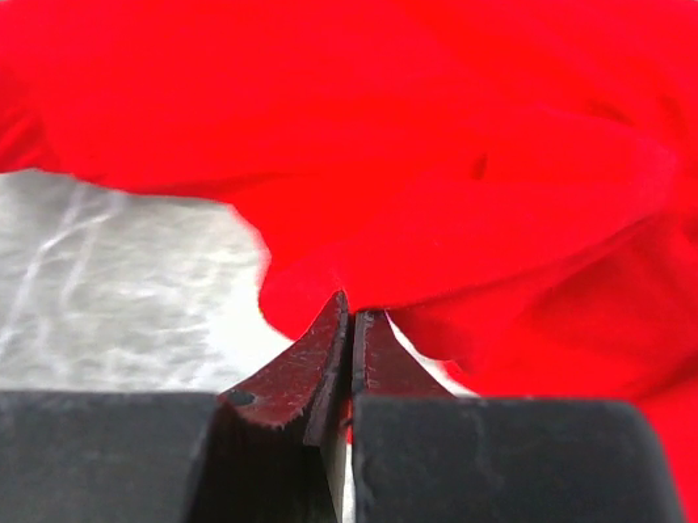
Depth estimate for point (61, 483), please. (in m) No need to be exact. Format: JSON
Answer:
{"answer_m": 0.03}
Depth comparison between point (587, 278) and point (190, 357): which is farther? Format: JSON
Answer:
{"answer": "point (190, 357)"}
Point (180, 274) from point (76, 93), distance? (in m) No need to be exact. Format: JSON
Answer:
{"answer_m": 0.11}
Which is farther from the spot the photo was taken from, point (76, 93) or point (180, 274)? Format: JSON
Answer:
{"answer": "point (180, 274)"}
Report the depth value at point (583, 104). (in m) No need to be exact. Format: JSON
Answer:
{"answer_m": 0.23}
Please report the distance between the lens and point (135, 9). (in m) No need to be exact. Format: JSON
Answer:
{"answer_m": 0.26}
